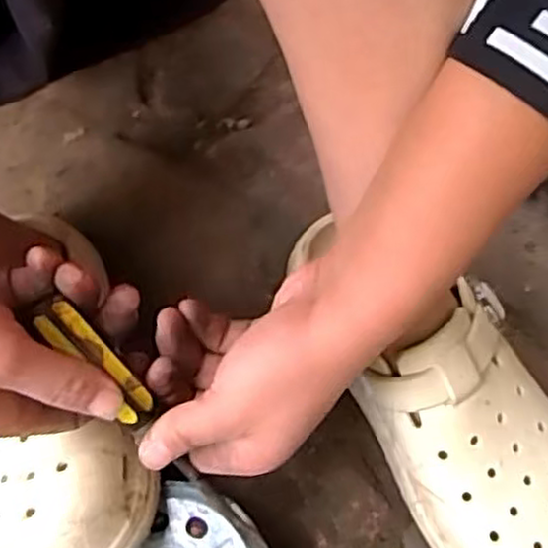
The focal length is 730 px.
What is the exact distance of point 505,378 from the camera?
0.40 m

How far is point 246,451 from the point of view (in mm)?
315

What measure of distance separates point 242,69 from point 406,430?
31.4 cm

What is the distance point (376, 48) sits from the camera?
0.900 feet

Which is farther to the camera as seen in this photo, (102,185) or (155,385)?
(102,185)

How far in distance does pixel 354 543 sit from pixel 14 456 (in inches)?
7.92

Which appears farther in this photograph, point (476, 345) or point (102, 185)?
point (102, 185)

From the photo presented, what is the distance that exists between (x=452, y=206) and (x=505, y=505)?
197 millimetres

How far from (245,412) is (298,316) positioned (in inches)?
1.72

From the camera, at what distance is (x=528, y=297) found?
474 mm

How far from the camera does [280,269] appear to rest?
1.625 ft

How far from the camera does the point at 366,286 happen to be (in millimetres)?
280

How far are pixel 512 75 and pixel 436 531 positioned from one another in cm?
26.6

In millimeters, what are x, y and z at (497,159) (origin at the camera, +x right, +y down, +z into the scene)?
(81, -42, 259)

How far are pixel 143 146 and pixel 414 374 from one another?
278mm

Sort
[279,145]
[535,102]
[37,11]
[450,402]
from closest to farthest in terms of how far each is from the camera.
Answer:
[535,102], [37,11], [450,402], [279,145]

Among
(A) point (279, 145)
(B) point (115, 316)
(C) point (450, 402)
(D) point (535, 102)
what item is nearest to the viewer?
(D) point (535, 102)

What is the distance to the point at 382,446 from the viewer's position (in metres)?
0.44

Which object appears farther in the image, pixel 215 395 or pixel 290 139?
pixel 290 139

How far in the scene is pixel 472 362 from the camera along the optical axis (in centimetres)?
37.8

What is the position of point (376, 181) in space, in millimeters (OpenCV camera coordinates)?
(41, -37, 289)

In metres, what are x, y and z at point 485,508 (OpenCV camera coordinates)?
(0.114, 0.126, 0.380)

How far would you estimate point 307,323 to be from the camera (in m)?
0.29
